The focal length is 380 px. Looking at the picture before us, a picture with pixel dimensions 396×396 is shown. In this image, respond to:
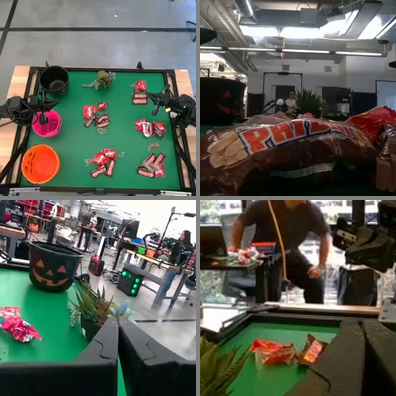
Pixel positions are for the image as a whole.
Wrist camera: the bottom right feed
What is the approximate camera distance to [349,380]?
71mm

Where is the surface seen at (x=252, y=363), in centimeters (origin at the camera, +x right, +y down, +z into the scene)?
(-7.4, 10.8, 62.7)

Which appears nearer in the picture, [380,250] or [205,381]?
[205,381]

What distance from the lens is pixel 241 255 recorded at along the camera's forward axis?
2.271m

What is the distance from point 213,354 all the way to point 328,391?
1.179 ft

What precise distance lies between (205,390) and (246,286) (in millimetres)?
2035

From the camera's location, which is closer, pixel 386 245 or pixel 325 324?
pixel 386 245

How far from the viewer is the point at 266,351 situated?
0.630 m

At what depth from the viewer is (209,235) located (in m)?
2.313

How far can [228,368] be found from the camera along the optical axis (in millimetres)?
403

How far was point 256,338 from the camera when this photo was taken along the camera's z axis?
2.434 feet

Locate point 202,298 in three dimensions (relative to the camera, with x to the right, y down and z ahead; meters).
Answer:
(-0.948, -0.004, 3.805)

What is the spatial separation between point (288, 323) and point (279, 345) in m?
0.173

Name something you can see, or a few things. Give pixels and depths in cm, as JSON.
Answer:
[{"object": "table", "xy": [274, 370], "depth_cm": 59.9}]

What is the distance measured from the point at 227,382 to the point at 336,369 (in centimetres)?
35.0

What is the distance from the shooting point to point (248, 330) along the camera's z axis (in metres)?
0.788

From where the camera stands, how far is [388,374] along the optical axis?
0.074 meters
